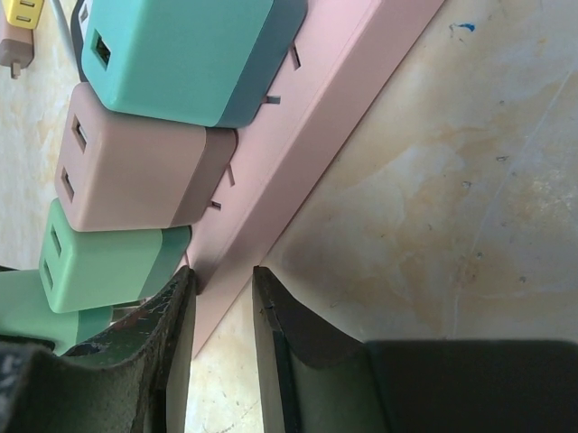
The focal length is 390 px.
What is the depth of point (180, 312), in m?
0.102
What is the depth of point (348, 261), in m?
0.130
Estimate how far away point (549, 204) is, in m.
0.089
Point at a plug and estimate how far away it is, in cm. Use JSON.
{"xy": [140, 164], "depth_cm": 11.0}
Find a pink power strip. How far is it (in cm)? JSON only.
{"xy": [358, 35], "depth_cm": 9.4}
